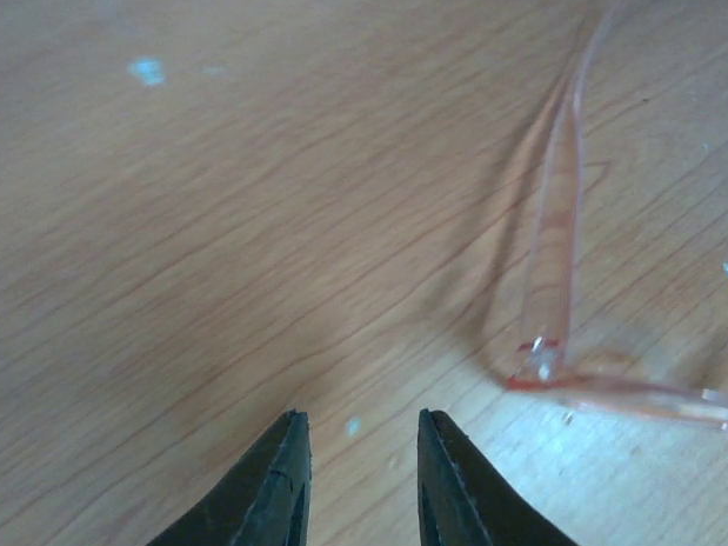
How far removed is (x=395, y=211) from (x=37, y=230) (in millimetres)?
91

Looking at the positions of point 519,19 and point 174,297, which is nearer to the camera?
point 174,297

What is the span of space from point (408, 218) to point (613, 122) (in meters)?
0.073

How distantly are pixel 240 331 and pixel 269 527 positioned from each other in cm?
5.9

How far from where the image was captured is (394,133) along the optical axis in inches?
5.08

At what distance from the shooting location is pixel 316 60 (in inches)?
4.96

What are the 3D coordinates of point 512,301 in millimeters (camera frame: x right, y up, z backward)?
(43, -8, -133)

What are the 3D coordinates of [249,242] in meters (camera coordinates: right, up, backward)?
(-0.030, 0.008, -0.120)

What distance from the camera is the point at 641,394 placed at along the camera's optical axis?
5.47 inches

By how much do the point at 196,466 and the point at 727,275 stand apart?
0.168 metres

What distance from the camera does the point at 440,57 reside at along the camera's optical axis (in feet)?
0.436

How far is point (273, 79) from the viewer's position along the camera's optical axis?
123 mm

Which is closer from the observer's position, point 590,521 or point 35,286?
point 35,286

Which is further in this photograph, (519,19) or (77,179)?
(519,19)

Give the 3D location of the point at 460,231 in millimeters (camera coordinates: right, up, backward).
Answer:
(27, 12, -131)

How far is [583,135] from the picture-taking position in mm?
140

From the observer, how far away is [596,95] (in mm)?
142

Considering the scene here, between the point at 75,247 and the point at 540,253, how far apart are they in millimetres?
125

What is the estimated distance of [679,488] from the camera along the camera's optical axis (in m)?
0.140

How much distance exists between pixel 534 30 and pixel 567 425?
0.388 feet

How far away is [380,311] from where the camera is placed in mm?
125
